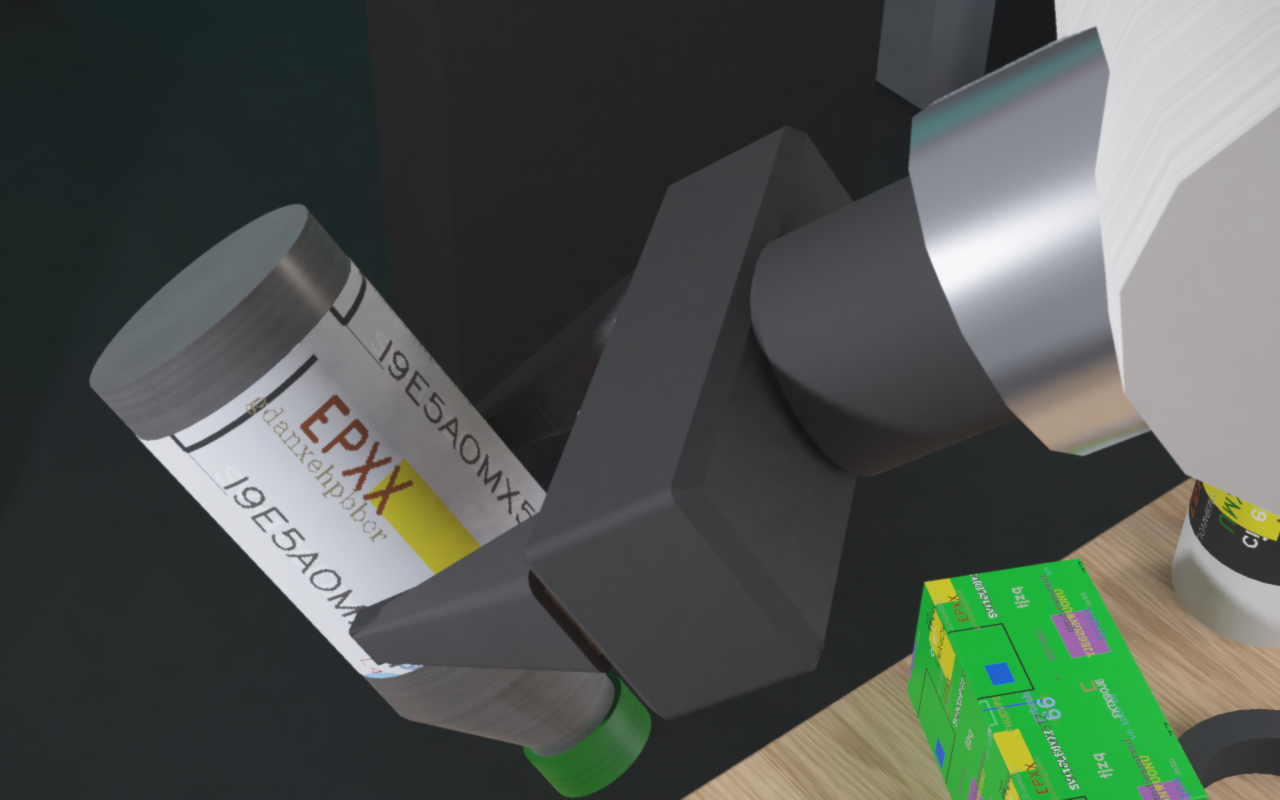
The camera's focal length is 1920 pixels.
The bottle located at <349, 473> has a depth from the camera of forty-one centimetres.
Along the camera's viewing axis, the spot at pixel <1157, 464> is two hundred twenty-eight centimetres out.
The estimated depth of the spot at pixel <419, 406> from the camera is forty-two centimetres.
Comparing the spot at pixel <261, 97> and the spot at pixel <971, 658>, the smaller distance from the camera belongs to the spot at pixel <971, 658>.
